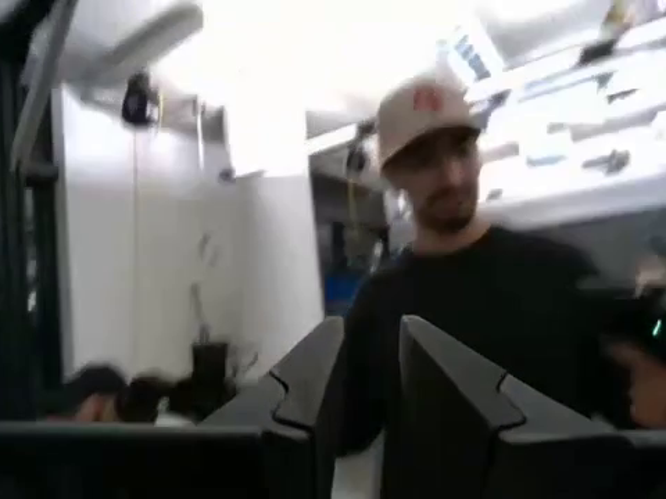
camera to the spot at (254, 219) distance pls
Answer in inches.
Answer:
Around 150.4in.
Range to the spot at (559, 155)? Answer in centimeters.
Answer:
Around 350.4cm.
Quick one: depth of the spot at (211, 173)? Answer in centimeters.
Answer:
Around 377.2cm.
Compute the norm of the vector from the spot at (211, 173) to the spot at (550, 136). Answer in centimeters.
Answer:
Around 274.5cm.
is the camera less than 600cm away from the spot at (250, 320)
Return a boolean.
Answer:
True
